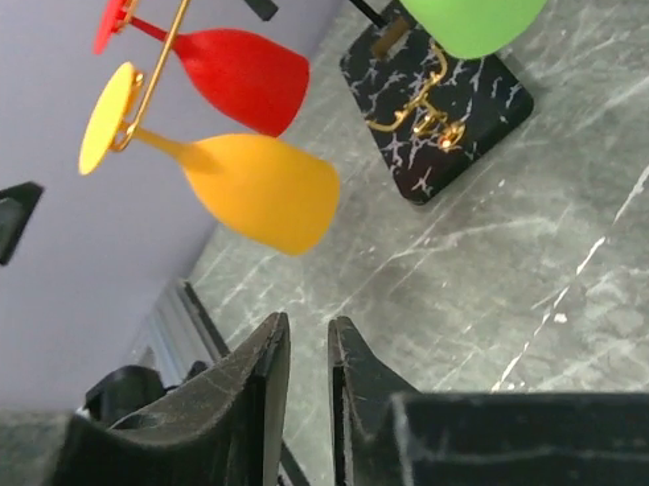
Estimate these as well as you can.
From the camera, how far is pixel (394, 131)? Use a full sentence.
Relative to the camera, pixel (394, 131) sits at a depth of 52.9 cm.
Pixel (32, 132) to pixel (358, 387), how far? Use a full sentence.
From pixel (32, 132) to pixel (358, 387) it is 69.2 cm.
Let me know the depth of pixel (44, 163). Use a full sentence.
Pixel (44, 163) is at a depth of 67.1 cm.
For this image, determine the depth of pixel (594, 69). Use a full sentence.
Pixel (594, 69) appears at a camera distance of 41.1 cm.
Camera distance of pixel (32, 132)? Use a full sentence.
Relative to the camera, pixel (32, 132) sits at a depth of 65.0 cm.
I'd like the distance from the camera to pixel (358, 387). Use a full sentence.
Relative to the camera, pixel (358, 387) sits at a depth of 8.8 cm.
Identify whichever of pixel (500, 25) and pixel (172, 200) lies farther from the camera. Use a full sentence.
Of the two, pixel (500, 25) and pixel (172, 200), the farther is pixel (172, 200).
